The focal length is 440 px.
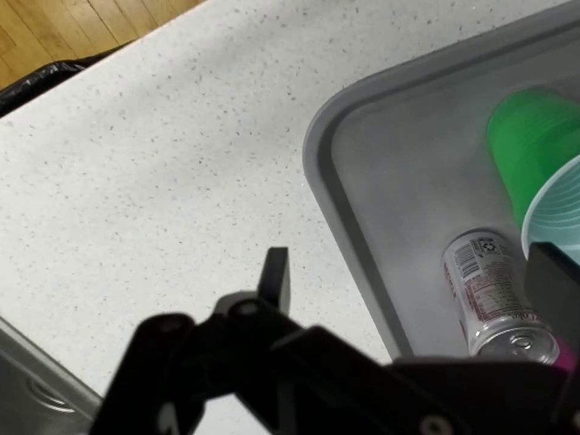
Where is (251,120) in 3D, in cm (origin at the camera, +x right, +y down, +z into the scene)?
(-2.7, -7.0, 31.9)

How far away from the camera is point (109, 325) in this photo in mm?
447

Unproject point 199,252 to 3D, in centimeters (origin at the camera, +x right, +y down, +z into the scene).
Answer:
(-7.7, 3.0, 39.0)

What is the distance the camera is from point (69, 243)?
39.3 cm

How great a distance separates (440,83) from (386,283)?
0.182 meters

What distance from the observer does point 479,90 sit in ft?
0.956

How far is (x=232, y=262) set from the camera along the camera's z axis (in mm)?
394

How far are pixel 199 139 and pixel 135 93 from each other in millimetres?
52

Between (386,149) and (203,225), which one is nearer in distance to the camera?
(386,149)

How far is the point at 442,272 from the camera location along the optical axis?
381 millimetres

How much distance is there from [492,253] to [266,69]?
213mm

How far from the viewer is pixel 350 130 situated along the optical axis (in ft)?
1.028

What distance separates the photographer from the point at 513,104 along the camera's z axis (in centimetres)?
28.0

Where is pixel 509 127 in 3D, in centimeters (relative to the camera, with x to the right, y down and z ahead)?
(13.9, -5.7, 27.0)

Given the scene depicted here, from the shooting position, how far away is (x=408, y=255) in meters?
0.374

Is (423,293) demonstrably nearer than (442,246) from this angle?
No

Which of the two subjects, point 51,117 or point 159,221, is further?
point 159,221

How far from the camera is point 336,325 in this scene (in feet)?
1.409

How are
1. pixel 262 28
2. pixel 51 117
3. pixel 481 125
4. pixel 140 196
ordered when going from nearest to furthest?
pixel 262 28, pixel 481 125, pixel 51 117, pixel 140 196

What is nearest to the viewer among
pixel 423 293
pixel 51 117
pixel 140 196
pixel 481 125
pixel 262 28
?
pixel 262 28

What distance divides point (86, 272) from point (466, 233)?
1.095 feet

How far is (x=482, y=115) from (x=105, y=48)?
1.123 metres

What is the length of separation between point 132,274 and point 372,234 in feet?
0.714
